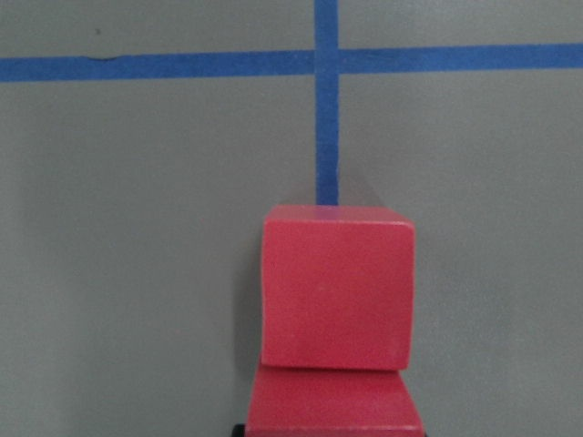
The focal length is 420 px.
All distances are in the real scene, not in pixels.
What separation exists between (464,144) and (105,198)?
6.26 inches

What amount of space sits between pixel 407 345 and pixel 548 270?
3.55 inches

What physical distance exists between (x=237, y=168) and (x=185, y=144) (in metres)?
0.025

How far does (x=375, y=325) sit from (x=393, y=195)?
66mm

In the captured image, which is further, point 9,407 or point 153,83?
point 9,407

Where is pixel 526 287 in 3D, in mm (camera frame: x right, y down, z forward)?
(104, 31, 187)

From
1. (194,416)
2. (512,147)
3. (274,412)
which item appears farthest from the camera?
(194,416)

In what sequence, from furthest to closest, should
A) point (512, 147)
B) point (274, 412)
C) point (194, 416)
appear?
point (194, 416) → point (512, 147) → point (274, 412)

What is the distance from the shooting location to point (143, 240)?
0.190 m

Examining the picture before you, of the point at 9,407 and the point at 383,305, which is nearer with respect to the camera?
the point at 383,305

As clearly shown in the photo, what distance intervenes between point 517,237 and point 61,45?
215 mm

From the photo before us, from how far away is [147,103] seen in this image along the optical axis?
182 millimetres

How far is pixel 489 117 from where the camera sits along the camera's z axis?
0.178m

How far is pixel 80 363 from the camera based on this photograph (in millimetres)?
199

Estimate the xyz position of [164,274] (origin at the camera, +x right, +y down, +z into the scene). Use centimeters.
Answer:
(-5.8, 2.6, 19.2)

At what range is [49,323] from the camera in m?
0.197

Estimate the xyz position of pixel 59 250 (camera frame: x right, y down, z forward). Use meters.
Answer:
(-0.106, 0.016, 0.192)

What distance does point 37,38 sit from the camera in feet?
0.592

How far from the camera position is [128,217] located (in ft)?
0.620

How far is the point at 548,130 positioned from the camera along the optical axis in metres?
0.178

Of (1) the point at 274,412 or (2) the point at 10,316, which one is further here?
(2) the point at 10,316

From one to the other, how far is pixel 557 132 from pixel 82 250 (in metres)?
0.215

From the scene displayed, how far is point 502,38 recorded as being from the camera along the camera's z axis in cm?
17.4
